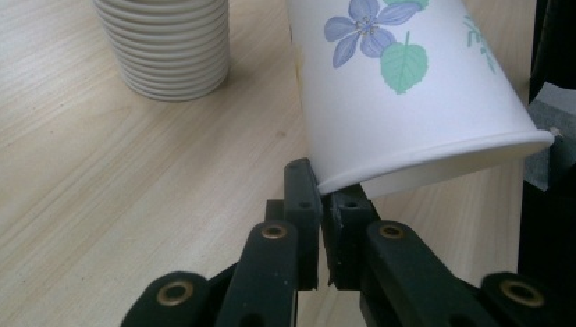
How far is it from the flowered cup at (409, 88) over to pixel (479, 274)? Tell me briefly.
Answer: It's about 132 millimeters.
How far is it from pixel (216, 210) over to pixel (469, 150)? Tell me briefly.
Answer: It's about 121 millimeters.
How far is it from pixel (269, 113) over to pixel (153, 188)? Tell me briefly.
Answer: It's about 85 millimeters.
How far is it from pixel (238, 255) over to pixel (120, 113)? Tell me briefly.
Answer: It's about 114 millimeters.
